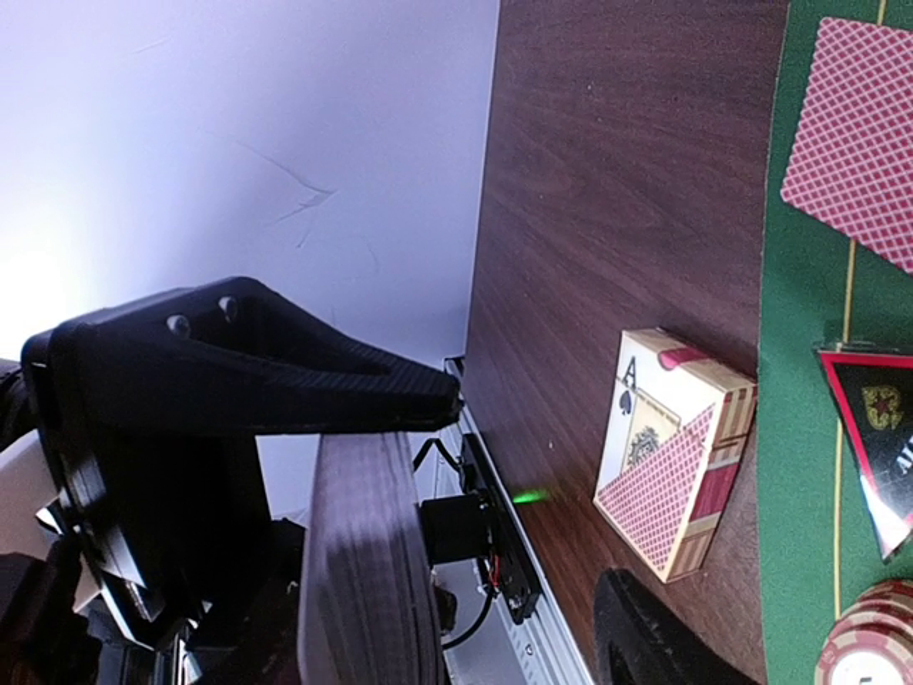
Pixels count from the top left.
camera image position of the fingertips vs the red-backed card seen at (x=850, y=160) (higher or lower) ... lower
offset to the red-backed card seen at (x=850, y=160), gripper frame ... 11.0 cm right, 9.3 cm up, 5.2 cm forward
